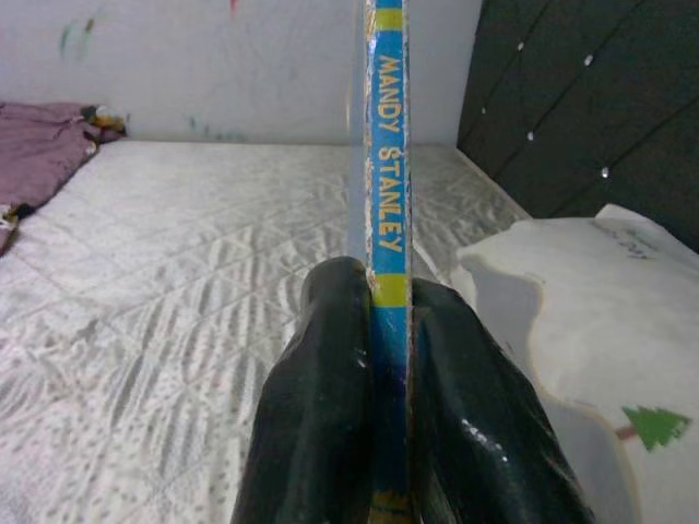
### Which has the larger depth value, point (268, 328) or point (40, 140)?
Point (40, 140).

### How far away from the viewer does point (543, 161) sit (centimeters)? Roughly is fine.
102 centimetres.

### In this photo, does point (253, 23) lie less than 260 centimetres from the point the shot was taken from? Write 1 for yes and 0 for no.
1

